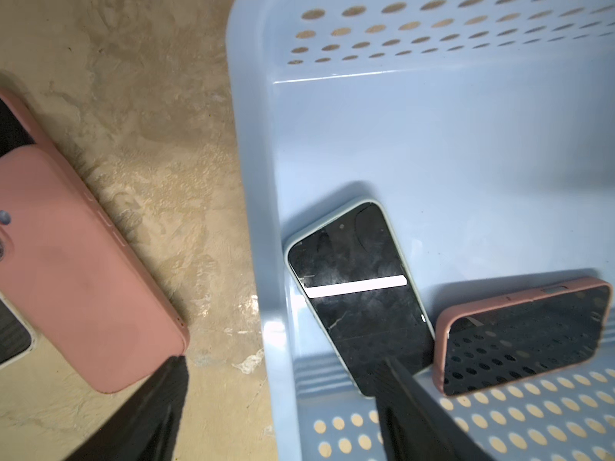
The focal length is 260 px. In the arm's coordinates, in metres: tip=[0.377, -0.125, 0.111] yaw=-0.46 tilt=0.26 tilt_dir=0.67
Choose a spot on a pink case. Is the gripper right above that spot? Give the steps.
Pink case: at (465, 309)
Going straight down, the gripper lands at: (282, 355)
Offset right in the picture ~ 0.145 m
Offset up in the picture ~ -0.031 m (measured parallel to the ground, though from here the point appears above the landing spot)
Picture right, in the arm's axes = (cos(yaw), sin(yaw)) = (cos(-0.46), sin(-0.46)) = (0.896, -0.444)
Picture up, in the arm's axes = (-sin(yaw), cos(yaw)) = (0.444, 0.896)
Move = offset right * picture right + offset up * picture up = 0.145 * (0.896, -0.444) + (-0.031) * (0.444, 0.896) = (0.116, -0.092) m
Goal = tip + move = (0.377, -0.125) + (0.116, -0.092) = (0.493, -0.217) m
Length of the move = sqrt(0.116**2 + (-0.092)**2) = 0.148 m
Lined up (within 0.02 m)? 0.148 >= 0.02, so no
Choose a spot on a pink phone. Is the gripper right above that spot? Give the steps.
Pink phone: at (506, 338)
Going straight down, the gripper lands at: (282, 355)
Offset right in the picture ~ 0.178 m
Offset up in the picture ~ -0.053 m (measured parallel to the ground, though from here the point appears above the landing spot)
Picture right, in the arm's axes = (cos(yaw), sin(yaw)) = (cos(-0.46), sin(-0.46)) = (0.896, -0.444)
Picture up, in the arm's axes = (-sin(yaw), cos(yaw)) = (0.444, 0.896)
Move = offset right * picture right + offset up * picture up = 0.178 * (0.896, -0.444) + (-0.053) * (0.444, 0.896) = (0.136, -0.127) m
Goal = tip + move = (0.377, -0.125) + (0.136, -0.127) = (0.513, -0.252) m
Length of the move = sqrt(0.136**2 + (-0.127)**2) = 0.186 m
Lined up (within 0.02 m)? 0.186 >= 0.02, so no
